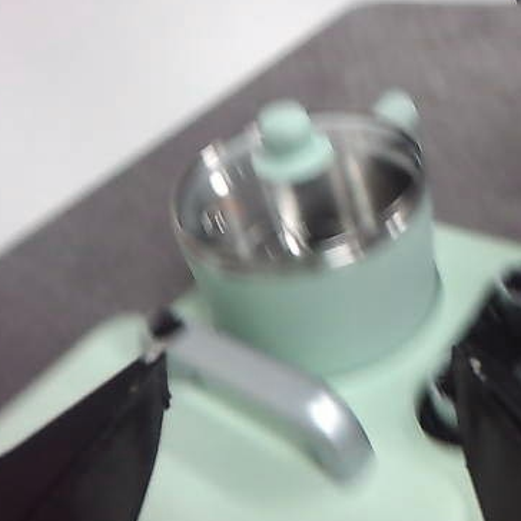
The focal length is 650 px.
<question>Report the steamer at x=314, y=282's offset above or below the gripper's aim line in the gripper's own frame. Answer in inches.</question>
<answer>down by 3.2 in</answer>
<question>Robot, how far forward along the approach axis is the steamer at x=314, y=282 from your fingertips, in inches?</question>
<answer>about 7.8 in</answer>
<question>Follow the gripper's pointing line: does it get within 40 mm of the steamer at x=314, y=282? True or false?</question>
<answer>false</answer>
